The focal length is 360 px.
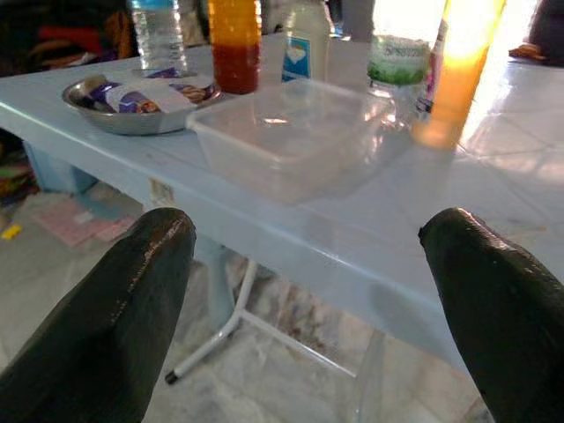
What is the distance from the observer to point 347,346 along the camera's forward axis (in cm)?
99.3

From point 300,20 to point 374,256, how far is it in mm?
312

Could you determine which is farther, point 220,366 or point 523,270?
point 220,366

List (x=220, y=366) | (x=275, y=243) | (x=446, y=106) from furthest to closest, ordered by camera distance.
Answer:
(x=220, y=366), (x=446, y=106), (x=275, y=243)

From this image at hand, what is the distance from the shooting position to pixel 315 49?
424 mm

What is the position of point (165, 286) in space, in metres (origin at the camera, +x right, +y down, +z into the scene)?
(-0.025, 0.017, 0.077)

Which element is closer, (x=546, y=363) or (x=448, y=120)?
(x=546, y=363)

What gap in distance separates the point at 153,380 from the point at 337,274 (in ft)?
0.558

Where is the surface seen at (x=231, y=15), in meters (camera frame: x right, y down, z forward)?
(-0.063, -0.236, 0.435)

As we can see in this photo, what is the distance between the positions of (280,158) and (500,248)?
0.187 meters

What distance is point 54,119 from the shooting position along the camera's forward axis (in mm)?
387

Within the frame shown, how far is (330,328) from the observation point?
1.042 meters

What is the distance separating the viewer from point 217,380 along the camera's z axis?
91.1 centimetres

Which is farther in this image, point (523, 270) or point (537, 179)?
point (537, 179)

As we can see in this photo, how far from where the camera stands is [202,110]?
1.065 ft

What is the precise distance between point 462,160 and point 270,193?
208 mm

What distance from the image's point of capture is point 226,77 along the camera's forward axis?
1.570 ft

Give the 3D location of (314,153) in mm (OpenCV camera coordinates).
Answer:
(23, -40, 265)

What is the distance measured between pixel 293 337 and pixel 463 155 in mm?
786

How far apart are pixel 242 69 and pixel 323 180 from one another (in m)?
0.258

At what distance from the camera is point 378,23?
37.1cm

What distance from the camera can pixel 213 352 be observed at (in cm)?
97.2

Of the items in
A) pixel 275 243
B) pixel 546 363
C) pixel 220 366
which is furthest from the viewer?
pixel 220 366
